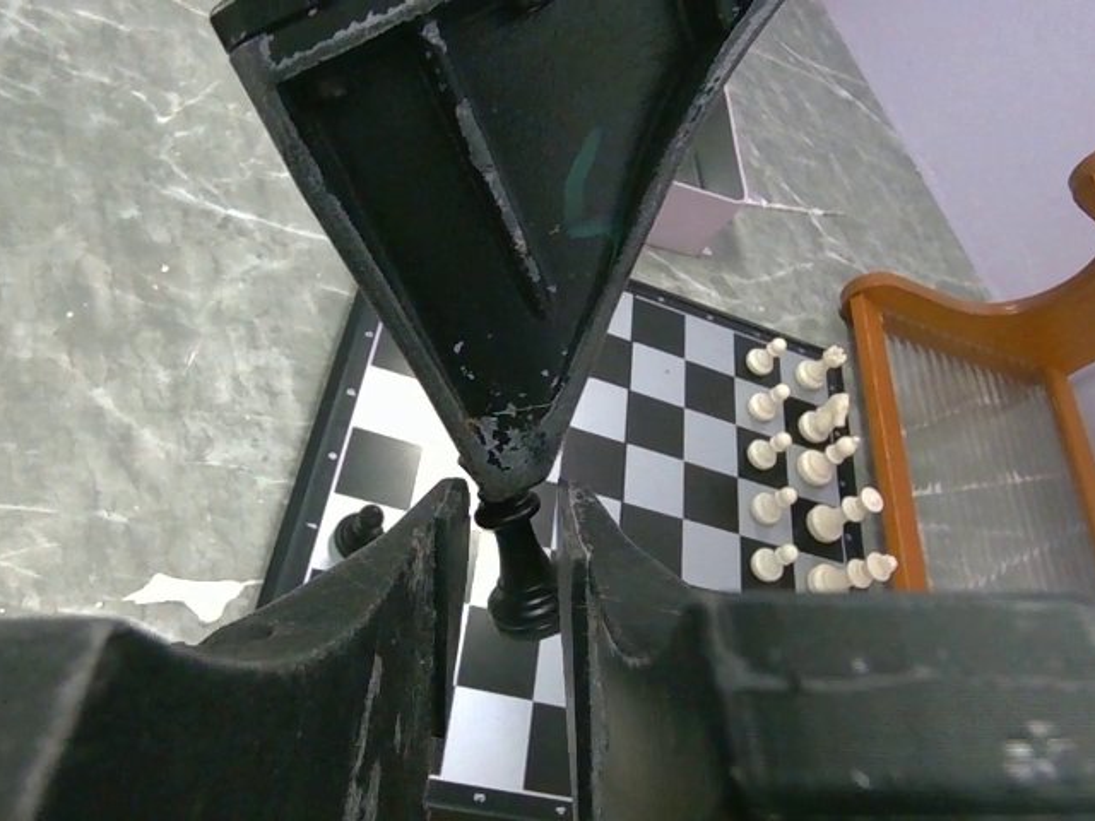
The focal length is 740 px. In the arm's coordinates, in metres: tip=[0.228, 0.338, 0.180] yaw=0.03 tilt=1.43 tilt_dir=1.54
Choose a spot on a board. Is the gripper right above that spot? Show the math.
Board: pixel (664, 428)
Spot straight below the gripper: (512, 500)
Gap right in the image ~ 0.134 m
Gap up in the image ~ 0.125 m
Image right, in the arm's axes = (cos(yaw), sin(yaw)) = (cos(0.03), sin(0.03)) = (1.000, 0.030)
Image up, in the arm's axes = (-sin(yaw), cos(yaw)) = (-0.030, 1.000)
Move = gap right * image right + gap up * image up = 0.134 * (1.000, 0.030) + 0.125 * (-0.030, 1.000) = (0.130, 0.129) m
Target = tip + move = (0.228, 0.338) + (0.130, 0.129) = (0.358, 0.467) m
Length of the move = sqrt(0.130**2 + 0.129**2) = 0.183 m
Lined up (within 0.02 m)? 0.183 >= 0.02, so no
